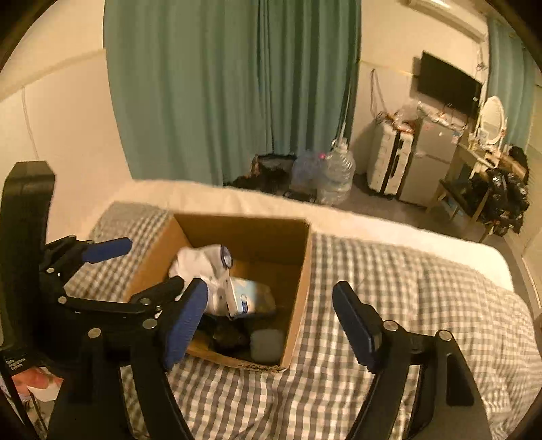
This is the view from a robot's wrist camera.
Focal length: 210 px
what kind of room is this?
a bedroom
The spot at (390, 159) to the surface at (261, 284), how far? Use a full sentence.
The distance from the spot at (390, 159) to the surface at (261, 284) is 1593mm.
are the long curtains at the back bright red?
No, they're a grey-green colour.
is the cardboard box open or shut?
It's open at the top, with things visible inside.
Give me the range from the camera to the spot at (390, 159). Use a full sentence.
From the viewpoint of this photo, the spot at (390, 159) is 1404mm away.
